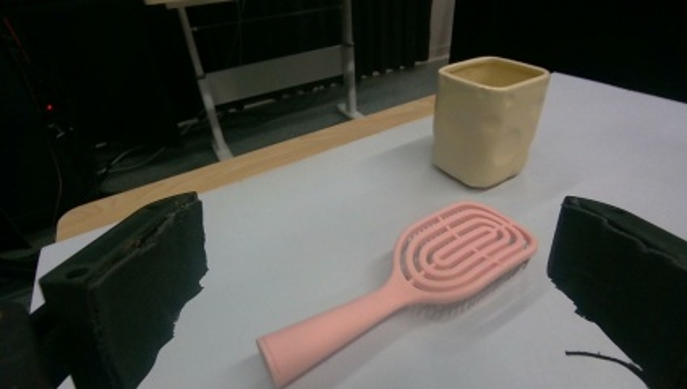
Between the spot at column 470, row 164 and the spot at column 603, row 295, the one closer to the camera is the spot at column 603, row 295.
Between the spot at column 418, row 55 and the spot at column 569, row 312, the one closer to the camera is the spot at column 569, row 312.
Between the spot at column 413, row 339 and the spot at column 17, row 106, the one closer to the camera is the spot at column 413, row 339.
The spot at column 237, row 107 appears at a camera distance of 2.137 m.
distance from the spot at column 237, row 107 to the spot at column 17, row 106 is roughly 1.198 m
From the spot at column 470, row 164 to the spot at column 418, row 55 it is 2.546 m.
